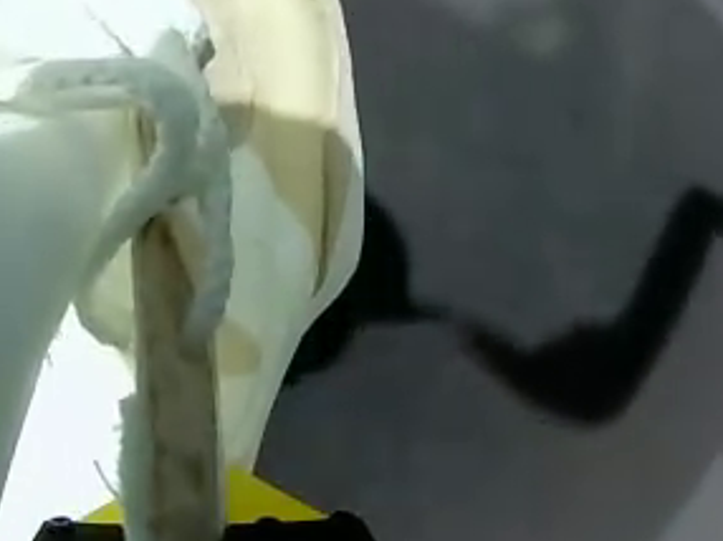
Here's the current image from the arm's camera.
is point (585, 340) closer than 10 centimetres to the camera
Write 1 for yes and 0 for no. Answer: 0
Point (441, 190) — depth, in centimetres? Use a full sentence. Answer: The range from the camera to point (441, 190) is 17.7 centimetres.
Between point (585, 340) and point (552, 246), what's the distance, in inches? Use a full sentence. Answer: Taking depth into account, point (585, 340) and point (552, 246) are 1.5 inches apart.
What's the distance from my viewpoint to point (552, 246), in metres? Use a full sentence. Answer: The range from the camera to point (552, 246) is 0.186 metres.
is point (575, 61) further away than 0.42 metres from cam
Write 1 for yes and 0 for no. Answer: 0
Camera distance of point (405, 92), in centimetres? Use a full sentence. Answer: The camera is separated from point (405, 92) by 17.2 centimetres.
